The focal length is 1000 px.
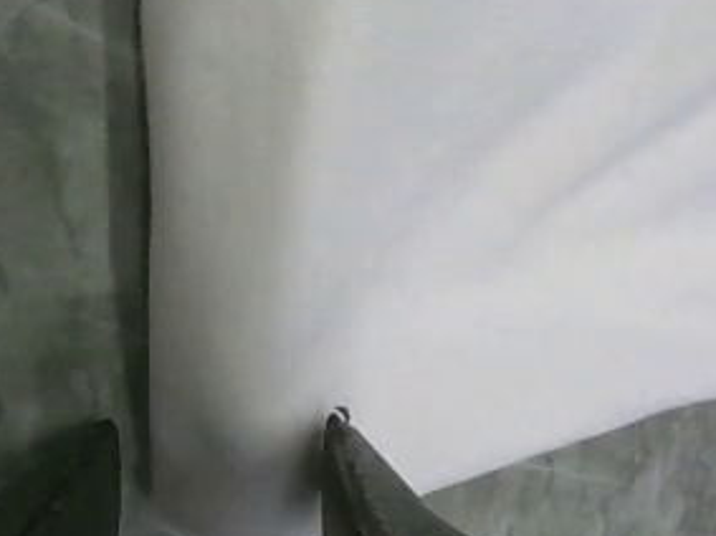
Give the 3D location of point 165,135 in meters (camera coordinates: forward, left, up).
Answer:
(0.133, 0.026, 0.018)

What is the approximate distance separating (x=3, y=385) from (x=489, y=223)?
8.0 cm

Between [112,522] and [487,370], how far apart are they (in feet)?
0.231

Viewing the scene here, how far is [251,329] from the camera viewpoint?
0.472ft

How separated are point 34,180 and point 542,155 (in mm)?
79

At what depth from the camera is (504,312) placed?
0.568ft

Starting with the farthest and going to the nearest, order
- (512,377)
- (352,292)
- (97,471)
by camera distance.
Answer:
(512,377) → (352,292) → (97,471)

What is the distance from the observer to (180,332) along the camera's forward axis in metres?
0.142

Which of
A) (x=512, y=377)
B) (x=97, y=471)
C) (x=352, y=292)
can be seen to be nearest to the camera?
(x=97, y=471)

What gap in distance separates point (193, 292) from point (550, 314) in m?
0.068

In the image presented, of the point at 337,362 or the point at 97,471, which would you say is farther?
the point at 337,362

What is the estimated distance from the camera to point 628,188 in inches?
6.86

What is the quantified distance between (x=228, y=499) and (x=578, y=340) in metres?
0.069

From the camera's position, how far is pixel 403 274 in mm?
159

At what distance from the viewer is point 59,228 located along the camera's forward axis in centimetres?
13.3

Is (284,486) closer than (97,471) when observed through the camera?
No

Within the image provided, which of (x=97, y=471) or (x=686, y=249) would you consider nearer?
(x=97, y=471)

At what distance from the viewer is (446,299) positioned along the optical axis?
0.544 ft

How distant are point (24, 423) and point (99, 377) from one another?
0.013 meters

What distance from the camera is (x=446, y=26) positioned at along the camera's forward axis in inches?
5.66

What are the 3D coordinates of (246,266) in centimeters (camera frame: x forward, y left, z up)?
(14.0, 1.6, 0.0)

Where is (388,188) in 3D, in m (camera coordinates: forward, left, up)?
(0.149, -0.004, 0.012)

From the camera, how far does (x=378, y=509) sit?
107 mm
